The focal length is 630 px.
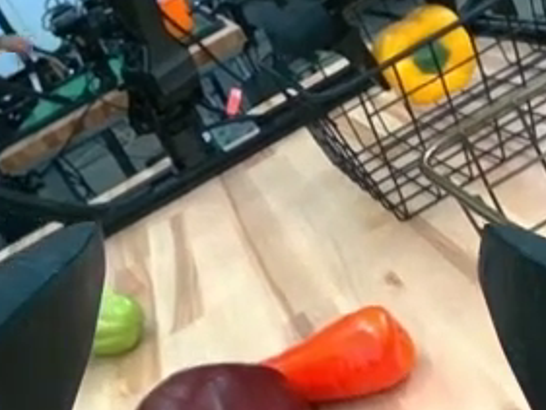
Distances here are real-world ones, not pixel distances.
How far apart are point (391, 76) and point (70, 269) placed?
0.451 metres

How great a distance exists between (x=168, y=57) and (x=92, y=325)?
63.0 centimetres

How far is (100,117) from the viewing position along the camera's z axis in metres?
1.763

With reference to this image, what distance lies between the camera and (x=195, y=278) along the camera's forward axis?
1.836 feet

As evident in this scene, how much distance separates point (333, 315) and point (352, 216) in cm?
12.0

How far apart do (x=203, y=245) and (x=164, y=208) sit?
0.154 m

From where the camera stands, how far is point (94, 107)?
177.5 cm

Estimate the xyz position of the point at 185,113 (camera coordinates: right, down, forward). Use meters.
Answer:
(-0.103, -0.108, 0.742)

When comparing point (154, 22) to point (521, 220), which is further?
point (154, 22)

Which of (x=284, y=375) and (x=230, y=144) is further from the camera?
(x=230, y=144)

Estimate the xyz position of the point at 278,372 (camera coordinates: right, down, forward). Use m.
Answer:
(0.003, 0.084, 0.332)

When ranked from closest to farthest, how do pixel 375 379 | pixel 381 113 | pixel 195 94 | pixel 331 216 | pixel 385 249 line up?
pixel 375 379
pixel 385 249
pixel 331 216
pixel 381 113
pixel 195 94

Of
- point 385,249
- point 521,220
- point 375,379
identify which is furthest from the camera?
point 385,249

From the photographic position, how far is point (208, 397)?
0.987 feet

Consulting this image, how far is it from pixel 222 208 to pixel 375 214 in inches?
8.11

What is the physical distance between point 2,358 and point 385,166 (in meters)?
0.514

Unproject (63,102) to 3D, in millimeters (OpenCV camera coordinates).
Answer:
(-638, -313, 1901)

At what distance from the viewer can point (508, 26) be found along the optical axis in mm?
686

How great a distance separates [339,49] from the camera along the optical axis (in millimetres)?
482

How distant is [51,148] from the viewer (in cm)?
177.5

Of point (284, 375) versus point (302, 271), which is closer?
point (284, 375)

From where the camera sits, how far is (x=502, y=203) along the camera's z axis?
1.448 feet

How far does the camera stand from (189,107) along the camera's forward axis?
29.18 inches
